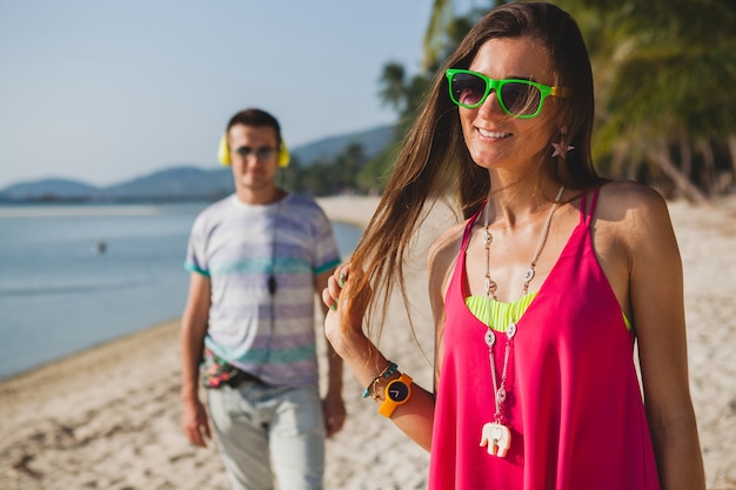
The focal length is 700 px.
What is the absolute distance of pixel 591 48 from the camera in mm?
21562

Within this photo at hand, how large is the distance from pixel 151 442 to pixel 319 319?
6710mm

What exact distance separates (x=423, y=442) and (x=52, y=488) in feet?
16.7

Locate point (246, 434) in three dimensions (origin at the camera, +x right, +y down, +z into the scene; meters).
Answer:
(-0.56, 0.87, 3.22)

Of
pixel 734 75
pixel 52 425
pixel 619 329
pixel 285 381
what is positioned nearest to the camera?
pixel 619 329

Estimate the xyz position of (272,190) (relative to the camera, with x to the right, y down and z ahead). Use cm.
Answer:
(-48, -27, 349)

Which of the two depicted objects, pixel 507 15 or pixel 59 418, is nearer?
pixel 507 15

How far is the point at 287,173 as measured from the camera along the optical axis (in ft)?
13.4

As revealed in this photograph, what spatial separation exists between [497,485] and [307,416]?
1.78 meters

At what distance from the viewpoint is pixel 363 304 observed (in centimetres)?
166

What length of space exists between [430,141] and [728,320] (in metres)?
7.49

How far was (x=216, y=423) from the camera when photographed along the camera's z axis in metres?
3.27

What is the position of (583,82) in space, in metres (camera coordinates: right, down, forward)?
(0.46, -0.35, 1.51)

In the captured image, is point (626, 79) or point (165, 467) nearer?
point (165, 467)

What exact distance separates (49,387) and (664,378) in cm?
1127

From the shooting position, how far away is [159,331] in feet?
51.1

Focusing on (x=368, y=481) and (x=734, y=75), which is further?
(x=734, y=75)

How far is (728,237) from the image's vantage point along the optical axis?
15.8m

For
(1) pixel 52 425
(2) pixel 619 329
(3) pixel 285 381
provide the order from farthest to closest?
(1) pixel 52 425
(3) pixel 285 381
(2) pixel 619 329

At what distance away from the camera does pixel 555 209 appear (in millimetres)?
1523

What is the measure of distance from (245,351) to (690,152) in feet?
125

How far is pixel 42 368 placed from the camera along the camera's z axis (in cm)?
1323

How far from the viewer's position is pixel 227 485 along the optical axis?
17.2 ft
